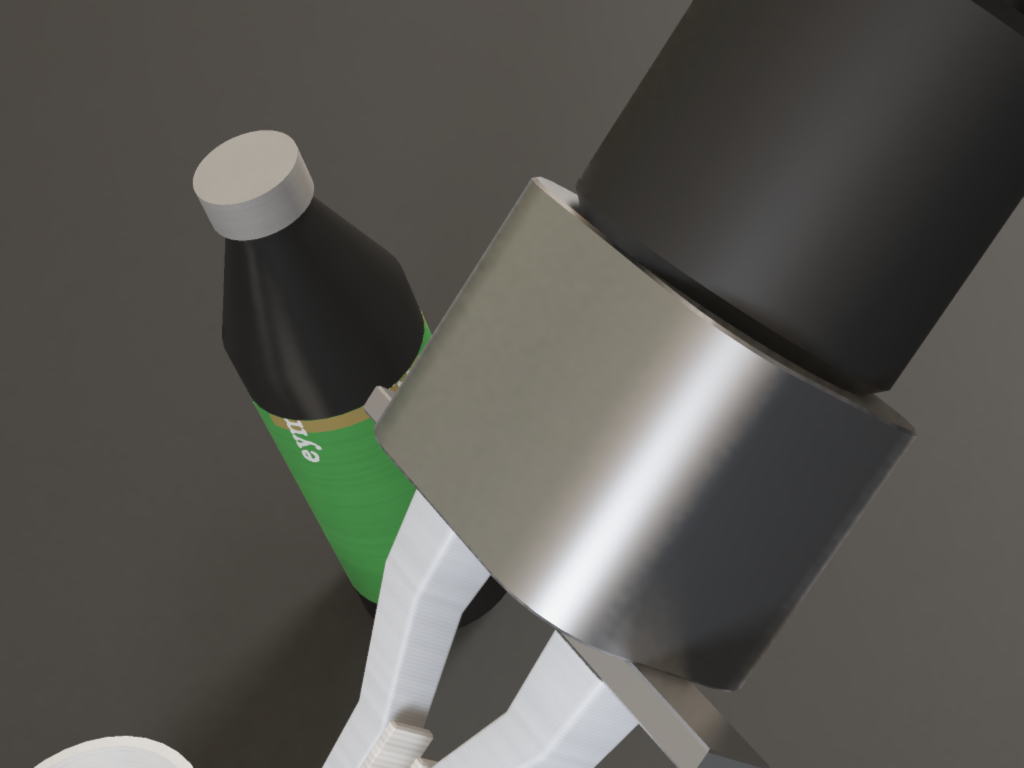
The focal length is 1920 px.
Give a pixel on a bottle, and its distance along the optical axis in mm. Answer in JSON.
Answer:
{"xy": [318, 344], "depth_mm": 532}

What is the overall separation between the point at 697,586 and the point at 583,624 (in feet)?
0.066

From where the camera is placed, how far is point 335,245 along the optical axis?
0.531m

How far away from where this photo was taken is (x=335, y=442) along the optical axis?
1.822ft

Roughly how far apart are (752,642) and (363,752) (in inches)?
3.06

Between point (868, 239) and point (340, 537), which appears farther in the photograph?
point (340, 537)

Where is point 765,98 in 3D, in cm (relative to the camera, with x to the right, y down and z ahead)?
(3.9, -4.4, 29.6)

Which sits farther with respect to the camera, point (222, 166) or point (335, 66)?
point (335, 66)

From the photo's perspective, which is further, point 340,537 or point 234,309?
point 340,537

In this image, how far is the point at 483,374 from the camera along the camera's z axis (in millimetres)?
323

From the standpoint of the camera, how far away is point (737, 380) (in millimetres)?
292

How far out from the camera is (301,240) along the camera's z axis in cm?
52.4

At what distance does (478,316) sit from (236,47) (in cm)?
59.6

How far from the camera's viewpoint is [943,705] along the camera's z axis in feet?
1.811

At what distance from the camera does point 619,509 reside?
297mm

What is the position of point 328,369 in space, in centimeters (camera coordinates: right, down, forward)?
(-5.1, -0.4, 53.5)

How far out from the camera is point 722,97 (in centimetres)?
30.0

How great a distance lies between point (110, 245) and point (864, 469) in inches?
21.86
